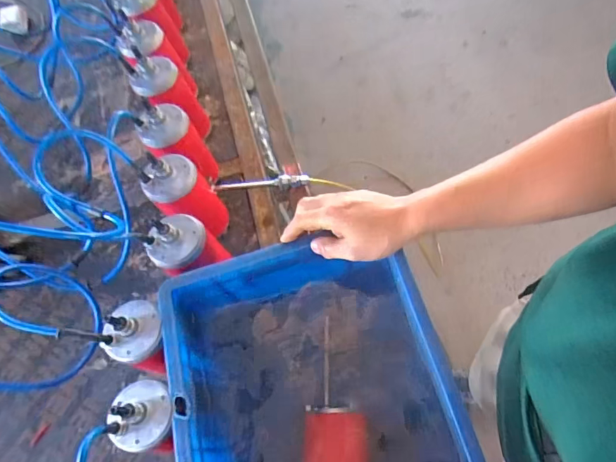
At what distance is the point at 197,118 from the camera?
2.766 ft

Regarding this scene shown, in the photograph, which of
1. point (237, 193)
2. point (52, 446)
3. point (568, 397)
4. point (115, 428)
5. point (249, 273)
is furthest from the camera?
point (237, 193)

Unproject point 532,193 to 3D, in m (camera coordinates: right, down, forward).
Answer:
(0.227, -0.038, 0.409)

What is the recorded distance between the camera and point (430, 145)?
1554 mm

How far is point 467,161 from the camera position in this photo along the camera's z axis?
1500mm

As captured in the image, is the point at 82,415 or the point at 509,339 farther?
the point at 82,415

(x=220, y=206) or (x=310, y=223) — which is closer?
(x=310, y=223)

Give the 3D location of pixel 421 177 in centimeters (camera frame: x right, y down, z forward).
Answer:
(41.2, -19.1, 151.6)

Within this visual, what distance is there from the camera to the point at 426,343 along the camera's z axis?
17.93 inches

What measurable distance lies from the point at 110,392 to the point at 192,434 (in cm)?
22.6

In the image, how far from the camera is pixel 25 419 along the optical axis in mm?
646

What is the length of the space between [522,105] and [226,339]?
1.43 metres

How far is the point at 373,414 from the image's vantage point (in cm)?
50.5

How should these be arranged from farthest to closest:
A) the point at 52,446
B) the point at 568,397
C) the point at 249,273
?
the point at 52,446 > the point at 249,273 > the point at 568,397

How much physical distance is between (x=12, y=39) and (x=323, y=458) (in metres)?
0.92

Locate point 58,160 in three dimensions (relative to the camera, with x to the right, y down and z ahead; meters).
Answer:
(-0.449, -0.126, 0.878)

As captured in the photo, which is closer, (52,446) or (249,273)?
(249,273)

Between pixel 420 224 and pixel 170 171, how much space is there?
35.5 cm

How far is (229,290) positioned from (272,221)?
0.19m

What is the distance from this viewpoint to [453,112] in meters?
1.72

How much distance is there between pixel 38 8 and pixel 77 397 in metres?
0.95

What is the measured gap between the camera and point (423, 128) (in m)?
1.74

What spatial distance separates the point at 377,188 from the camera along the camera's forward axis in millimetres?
1512
